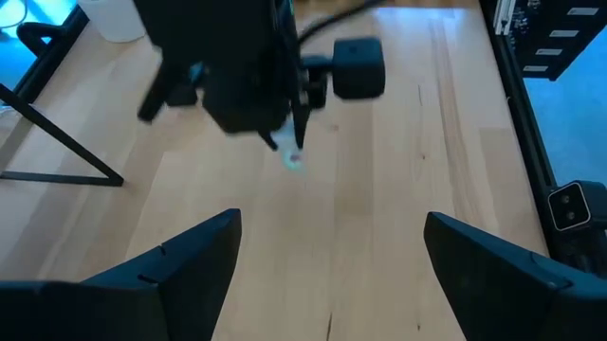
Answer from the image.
From where the picture was taken, the point at x=219, y=112 is about 20.2 centimeters away.
Looking at the small greenish bottle at x=293, y=159 and the point at x=28, y=30, the one further back is the point at x=28, y=30.
Measured from the camera, the point at x=248, y=236 is 35.9 centimeters away.
The straight-line distance between the point at x=34, y=75 and the small greenish bottle at x=293, y=159 is 46.6 centimeters.
Measured from the camera, the point at x=38, y=18 is 56.1 centimeters away.
The point at x=218, y=98 and the point at x=349, y=227 sit about 22.2 centimeters from each other.
From the viewpoint of this photo, the point at x=349, y=227 is 35.7 centimeters away.
The photo places the point at x=218, y=98 at a depth of 19.6 centimeters.
